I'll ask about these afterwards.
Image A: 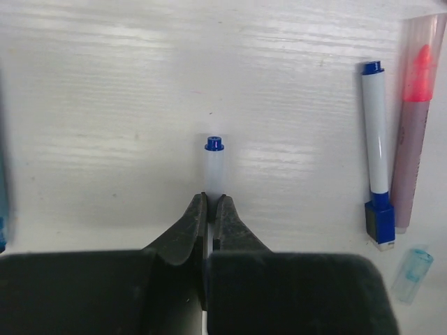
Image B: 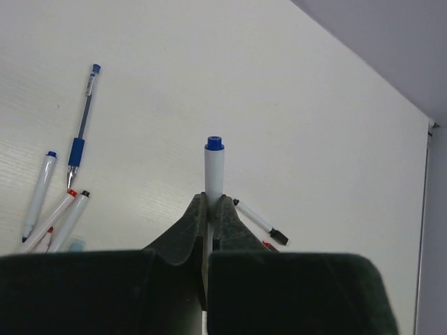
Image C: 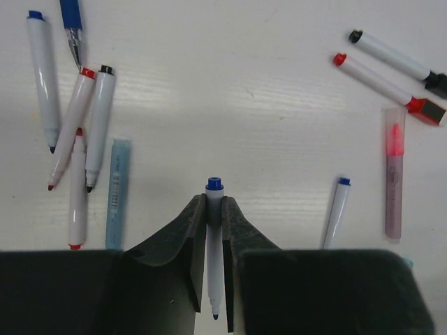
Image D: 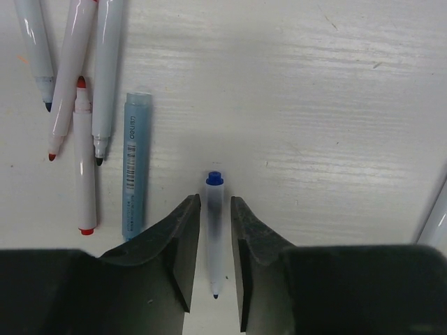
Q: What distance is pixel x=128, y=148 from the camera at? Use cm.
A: 13.8 cm.
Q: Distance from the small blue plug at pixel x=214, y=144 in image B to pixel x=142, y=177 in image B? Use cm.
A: 20.5 cm.
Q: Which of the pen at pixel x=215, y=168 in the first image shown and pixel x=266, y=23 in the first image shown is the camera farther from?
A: The pen at pixel x=215, y=168 in the first image shown.
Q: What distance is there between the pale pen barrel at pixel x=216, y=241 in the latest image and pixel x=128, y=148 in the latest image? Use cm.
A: 7.6 cm.
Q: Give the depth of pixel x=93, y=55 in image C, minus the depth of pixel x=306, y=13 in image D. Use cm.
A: 5.5 cm.
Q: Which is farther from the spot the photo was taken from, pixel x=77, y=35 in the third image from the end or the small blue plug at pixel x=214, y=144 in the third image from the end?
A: Pixel x=77, y=35 in the third image from the end.
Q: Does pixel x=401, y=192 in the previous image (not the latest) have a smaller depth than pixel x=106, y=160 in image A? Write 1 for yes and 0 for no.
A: 0
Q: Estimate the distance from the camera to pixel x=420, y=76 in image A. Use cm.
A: 13.2 cm.
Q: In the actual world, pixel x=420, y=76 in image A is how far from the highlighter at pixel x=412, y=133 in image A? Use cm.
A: 2.8 cm.
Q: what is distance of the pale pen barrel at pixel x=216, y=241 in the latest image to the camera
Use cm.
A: 16.7 cm.
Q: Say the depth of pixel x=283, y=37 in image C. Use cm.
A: 19.8 cm.
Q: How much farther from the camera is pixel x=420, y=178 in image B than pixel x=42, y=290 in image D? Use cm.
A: 58.9 cm.
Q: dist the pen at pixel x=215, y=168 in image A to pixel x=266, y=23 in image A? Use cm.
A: 7.4 cm.
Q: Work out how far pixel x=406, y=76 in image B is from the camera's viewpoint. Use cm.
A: 56.2 cm.
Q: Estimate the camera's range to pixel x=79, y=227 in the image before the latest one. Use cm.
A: 19.5 cm.
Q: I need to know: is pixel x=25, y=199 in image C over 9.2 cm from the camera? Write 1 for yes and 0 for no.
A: 1
